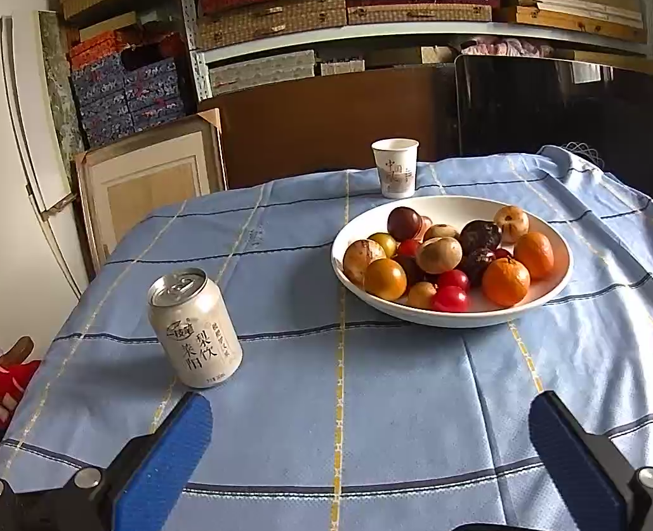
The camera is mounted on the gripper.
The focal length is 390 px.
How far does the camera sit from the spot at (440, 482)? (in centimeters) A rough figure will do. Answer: Roughly 21 centimeters.
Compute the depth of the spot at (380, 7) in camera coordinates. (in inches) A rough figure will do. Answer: Roughly 45 inches.
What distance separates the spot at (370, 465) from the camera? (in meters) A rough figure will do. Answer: Roughly 0.23 meters.
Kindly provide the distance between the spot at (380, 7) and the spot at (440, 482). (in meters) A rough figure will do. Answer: Roughly 1.41 meters.
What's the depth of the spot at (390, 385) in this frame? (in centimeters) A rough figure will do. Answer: Roughly 29 centimeters.
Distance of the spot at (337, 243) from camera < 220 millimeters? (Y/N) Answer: N.
